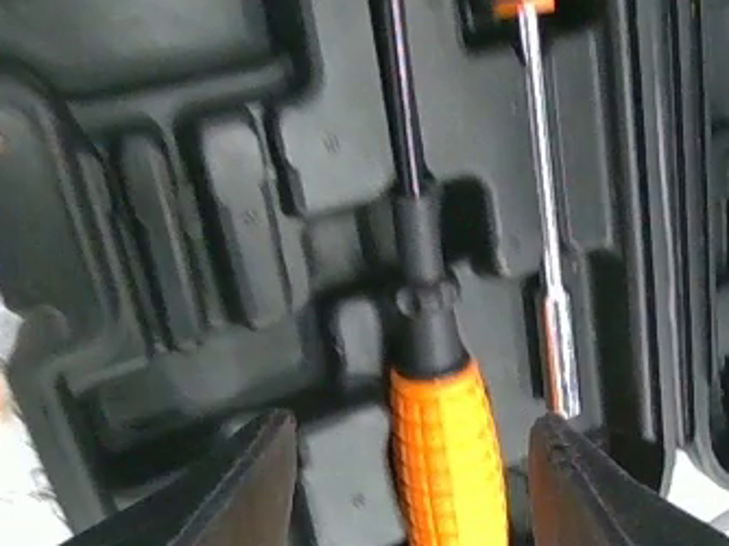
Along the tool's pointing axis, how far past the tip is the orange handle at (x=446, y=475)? 1.8 centimeters.
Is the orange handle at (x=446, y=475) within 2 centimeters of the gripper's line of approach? No.
